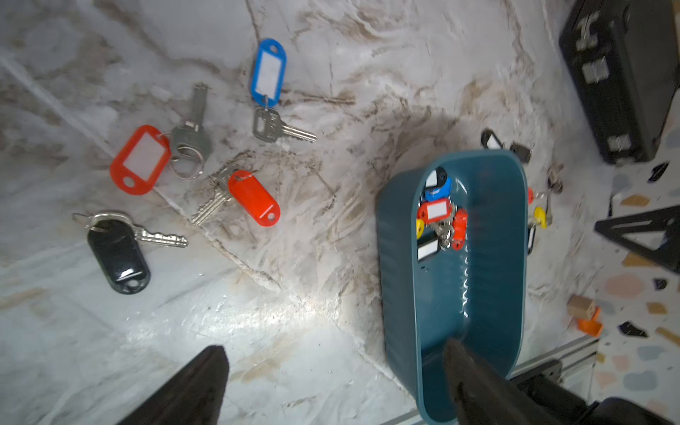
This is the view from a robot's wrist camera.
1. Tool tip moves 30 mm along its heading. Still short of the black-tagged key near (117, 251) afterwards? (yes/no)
Yes
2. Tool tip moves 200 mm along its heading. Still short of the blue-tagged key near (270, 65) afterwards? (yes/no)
No
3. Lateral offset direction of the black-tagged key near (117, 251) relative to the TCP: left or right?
Left, I think.
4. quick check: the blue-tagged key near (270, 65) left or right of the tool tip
I'd say left.
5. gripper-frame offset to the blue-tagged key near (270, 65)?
It's 50 mm to the left, 104 mm up and 149 mm forward in the gripper's frame.
